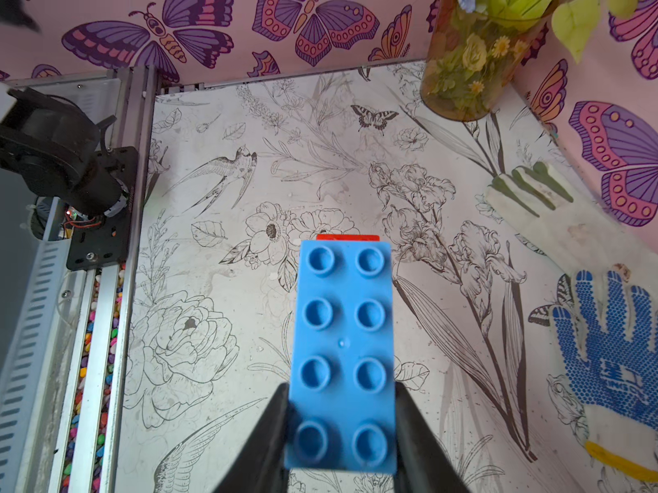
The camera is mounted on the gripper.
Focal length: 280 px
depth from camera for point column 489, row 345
The depth is 34.1 centimeters.

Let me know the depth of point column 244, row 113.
The camera is 51.6 centimeters from point column 244, row 113.

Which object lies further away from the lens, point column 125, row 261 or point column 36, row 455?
It would be point column 125, row 261.

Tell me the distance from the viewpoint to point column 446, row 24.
About 43.0 centimeters.

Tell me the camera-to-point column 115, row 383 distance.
The camera is 33.0 centimeters from point column 115, row 383.

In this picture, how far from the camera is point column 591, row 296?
Roughly 35.6 centimeters from the viewpoint.

